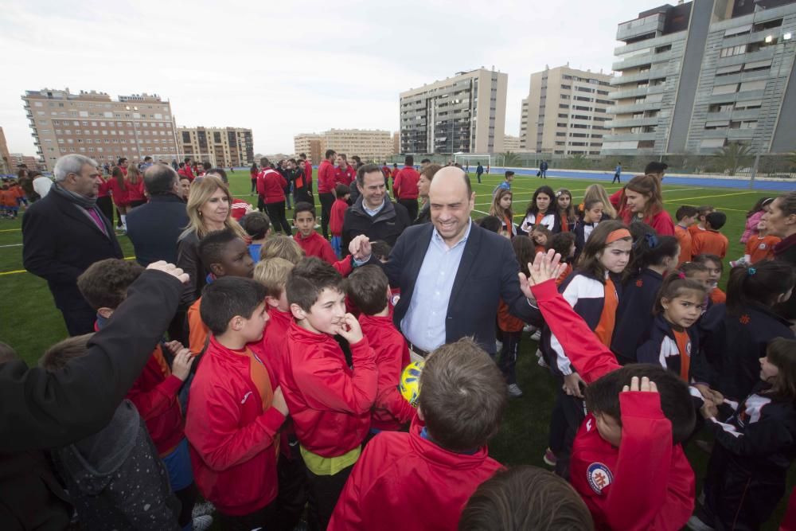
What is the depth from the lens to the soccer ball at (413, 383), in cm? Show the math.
Edge pixels: (419, 360), (412, 406)
True size across the line of sight ≈ 30.5 cm
Apparent size = √((419 − 412)² + (406 − 360)²) = 47 px
Focal length ≈ 350 px
Depth = focal length × true size ÷ apparent size = 350 × 30.5 ÷ 47 = 227.1 cm
